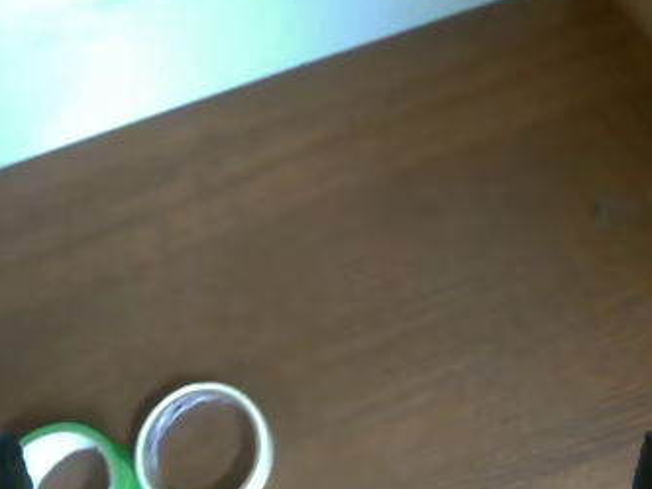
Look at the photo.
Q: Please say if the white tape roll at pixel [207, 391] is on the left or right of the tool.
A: left
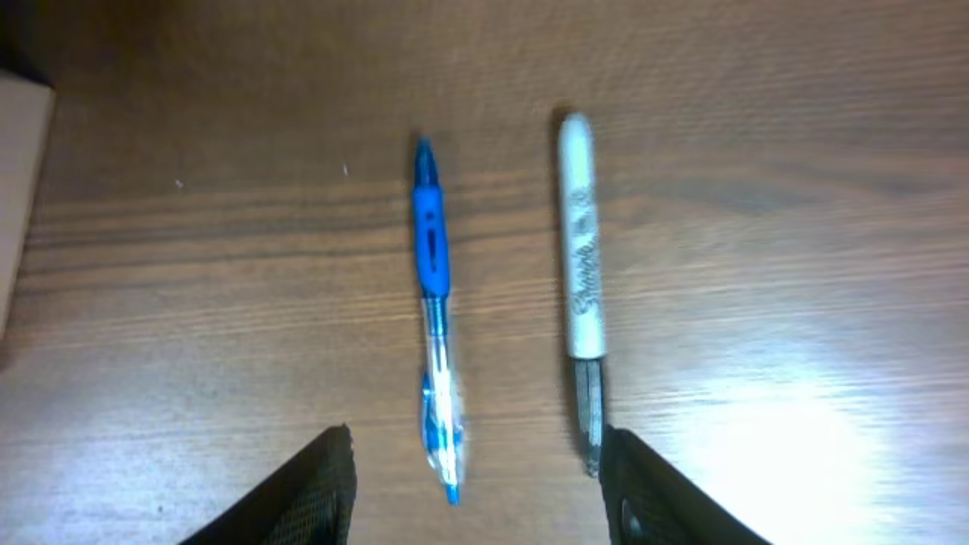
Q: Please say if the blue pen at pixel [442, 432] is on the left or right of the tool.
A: left
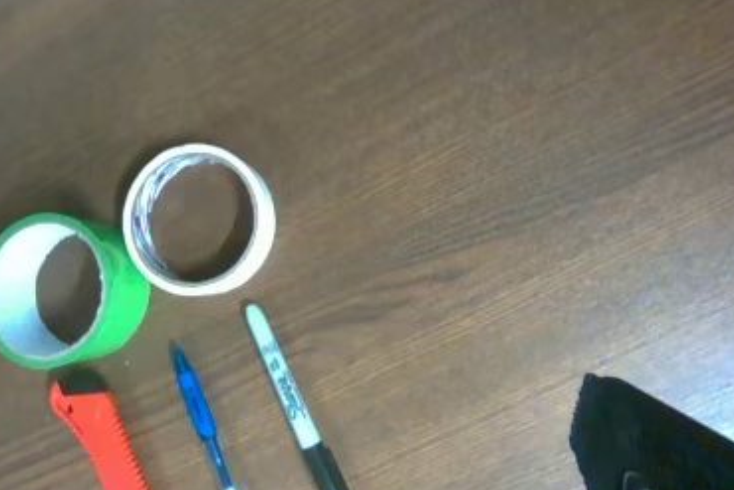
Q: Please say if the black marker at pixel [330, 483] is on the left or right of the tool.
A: right
